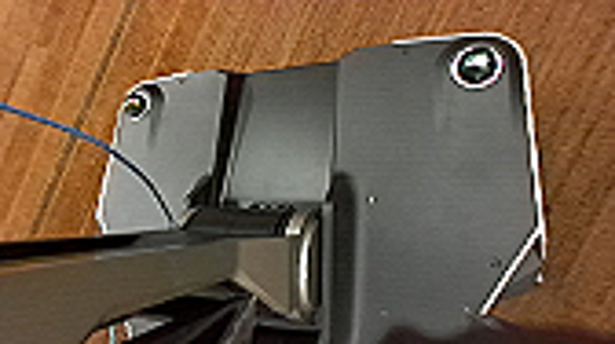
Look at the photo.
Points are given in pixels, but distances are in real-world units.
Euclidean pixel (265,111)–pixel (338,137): 0.15 m
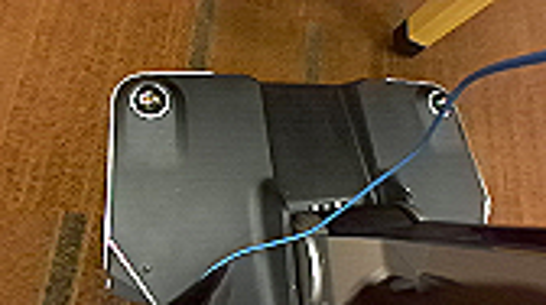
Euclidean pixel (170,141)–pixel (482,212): 0.58 m
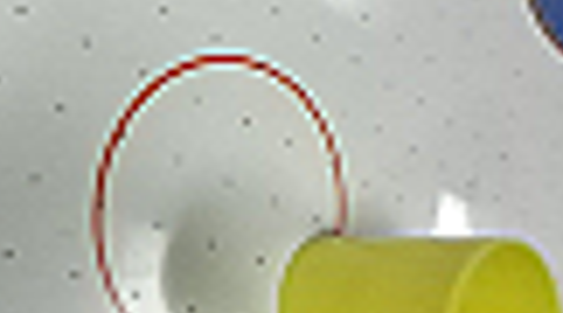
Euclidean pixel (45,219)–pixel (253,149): 0.09 m
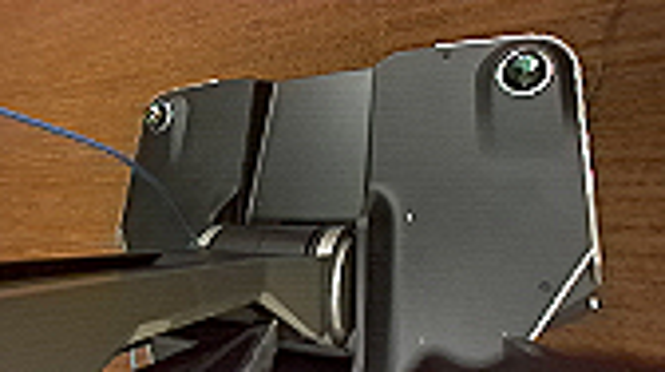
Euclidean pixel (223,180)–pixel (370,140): 0.22 m
